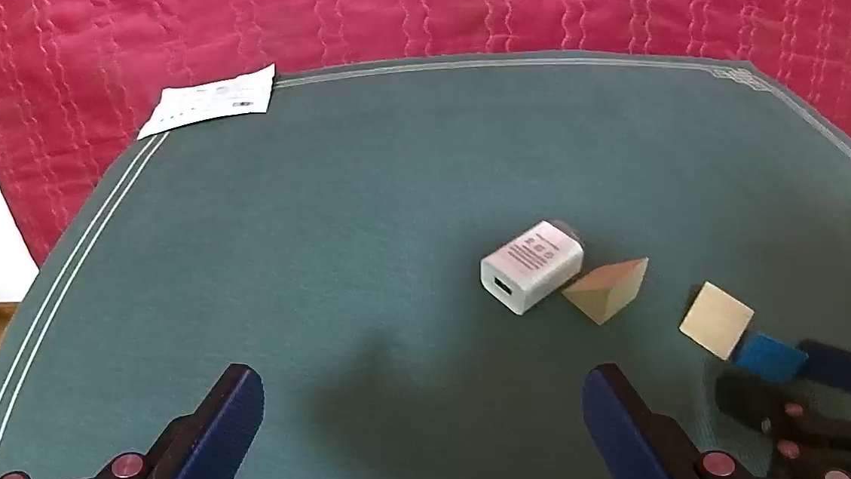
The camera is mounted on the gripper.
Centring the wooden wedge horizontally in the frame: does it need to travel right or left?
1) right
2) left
2
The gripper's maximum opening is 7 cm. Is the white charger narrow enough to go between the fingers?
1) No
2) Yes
2
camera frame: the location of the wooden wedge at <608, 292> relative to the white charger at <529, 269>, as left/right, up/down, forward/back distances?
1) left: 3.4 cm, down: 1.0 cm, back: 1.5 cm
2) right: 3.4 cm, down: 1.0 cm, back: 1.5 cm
2
